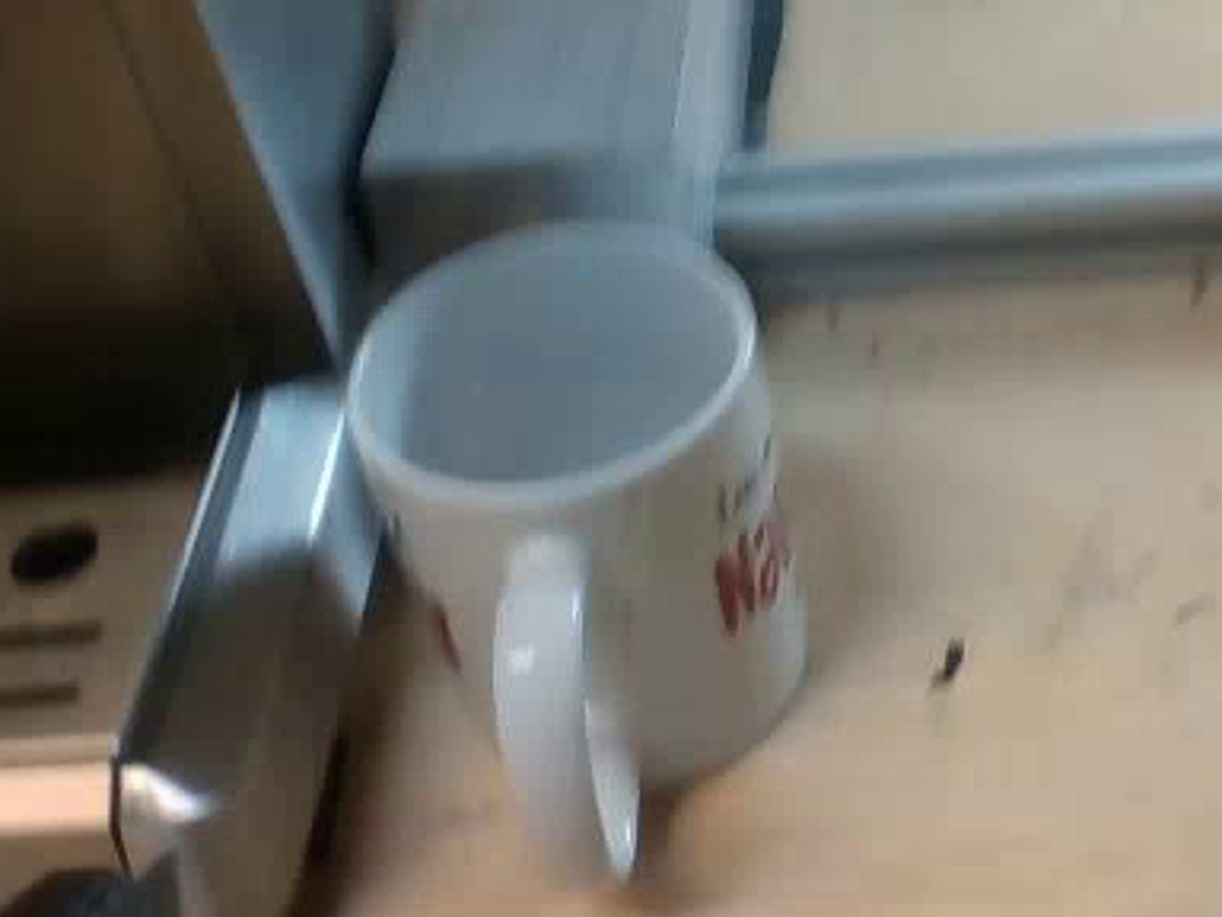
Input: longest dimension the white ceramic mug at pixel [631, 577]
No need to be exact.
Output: 12 cm
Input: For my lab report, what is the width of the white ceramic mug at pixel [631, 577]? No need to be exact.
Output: 7 cm
